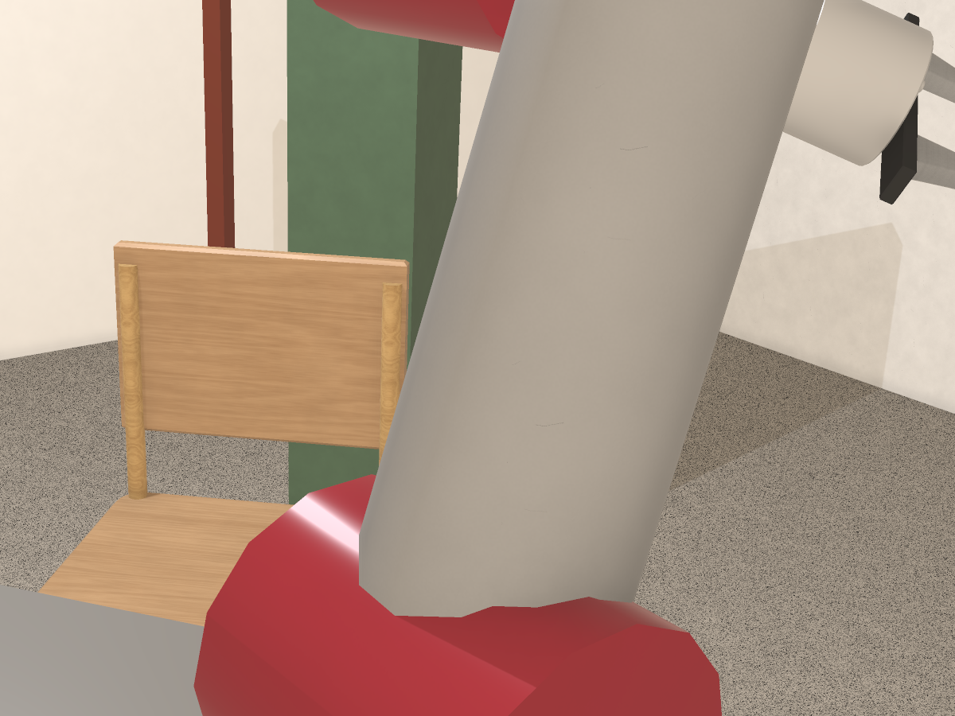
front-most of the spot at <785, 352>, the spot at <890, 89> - the spot at <890, 89>
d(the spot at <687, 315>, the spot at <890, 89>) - 0.7 ft
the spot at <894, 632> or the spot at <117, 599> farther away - the spot at <894, 632>
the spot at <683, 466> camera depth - 11.2 ft
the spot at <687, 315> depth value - 1.2 ft
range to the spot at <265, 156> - 14.1 ft
